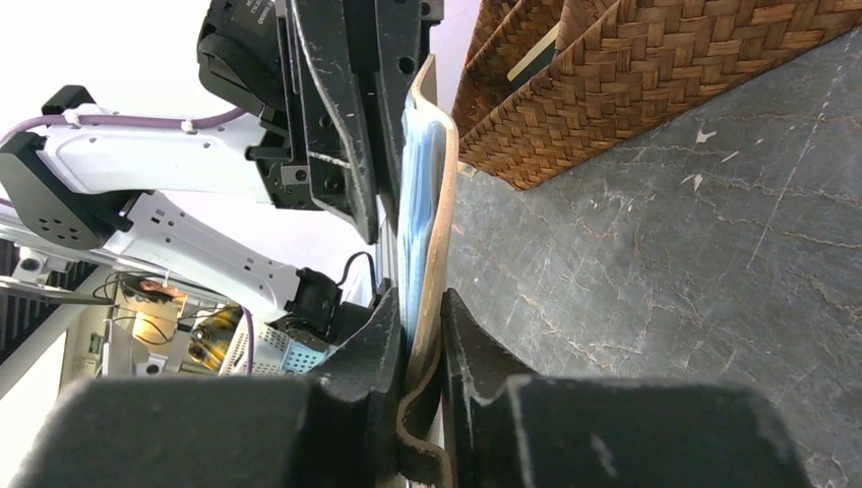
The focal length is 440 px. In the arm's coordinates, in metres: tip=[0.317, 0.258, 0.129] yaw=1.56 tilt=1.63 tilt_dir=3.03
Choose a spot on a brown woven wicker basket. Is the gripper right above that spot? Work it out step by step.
Brown woven wicker basket: at (654, 55)
Where the gripper would land: (676, 381)
Gap right in the picture ≈ 0.085 m (measured parallel to the ground, though from here the point appears left of the landing spot)
Gap up in the picture ≈ 0.113 m
Picture right, in the arm's axes = (cos(yaw), sin(yaw)) = (cos(1.56), sin(1.56)) = (0.011, 1.000)
Picture up, in the arm's axes = (-sin(yaw), cos(yaw)) = (-1.000, 0.011)
Move = gap right · picture right + gap up · picture up = 0.085 · (0.011, 1.000) + 0.113 · (-1.000, 0.011) = (-0.112, 0.086) m
Goal = tip + move = (0.317, 0.258) + (-0.112, 0.086) = (0.205, 0.344) m
Length of the move = √((-0.112)² + 0.086²) = 0.141 m
Lined up (within 0.02 m)? 0.141 ≥ 0.02, so no
